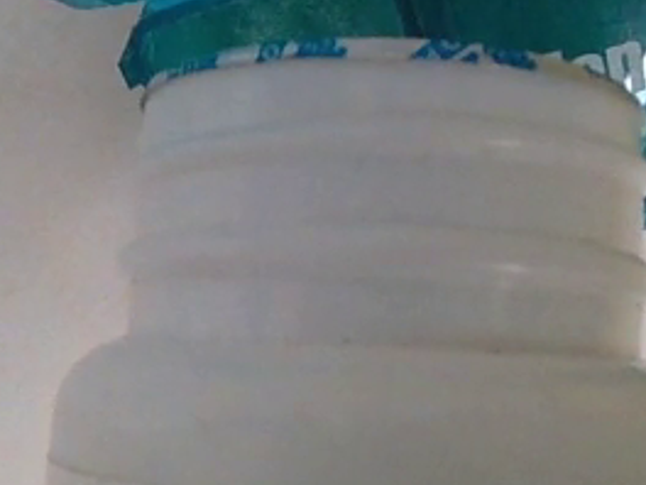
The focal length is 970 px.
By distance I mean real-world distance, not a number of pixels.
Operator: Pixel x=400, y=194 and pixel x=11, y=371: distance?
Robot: 10.6 centimeters
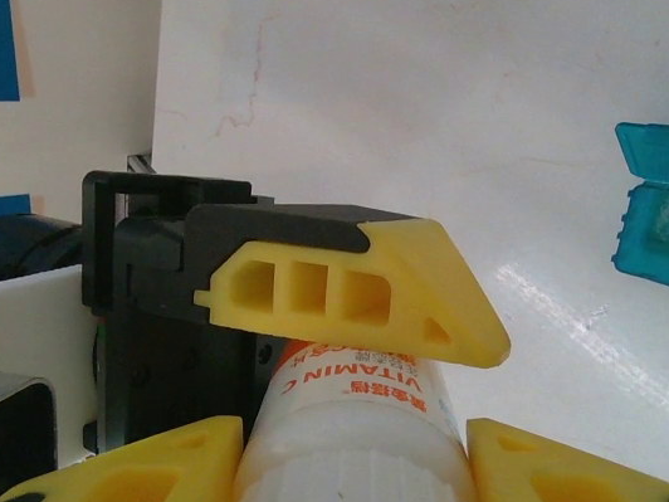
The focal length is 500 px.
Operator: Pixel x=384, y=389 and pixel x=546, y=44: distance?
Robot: 21.7 centimeters
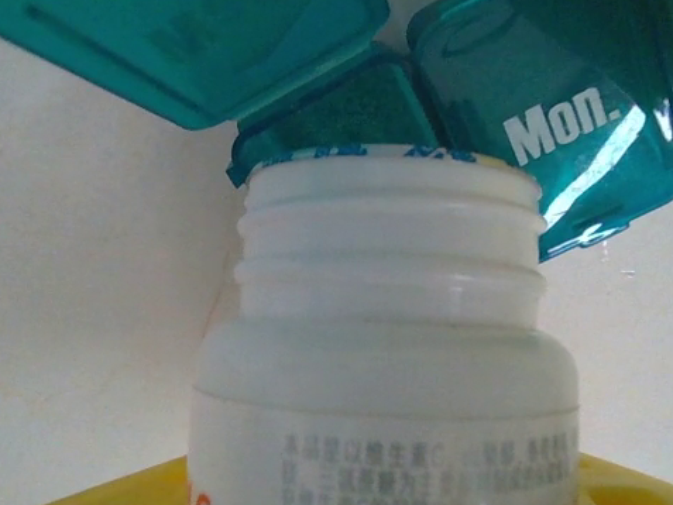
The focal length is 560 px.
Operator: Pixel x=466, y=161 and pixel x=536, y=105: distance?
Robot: 1.8 centimeters
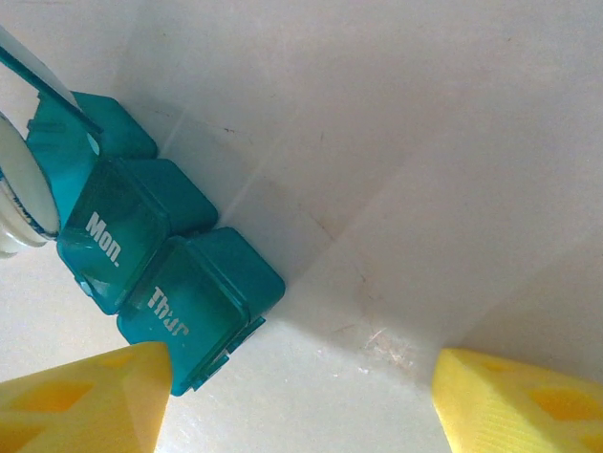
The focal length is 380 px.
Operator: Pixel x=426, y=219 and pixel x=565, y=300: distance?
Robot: 3.1 centimeters
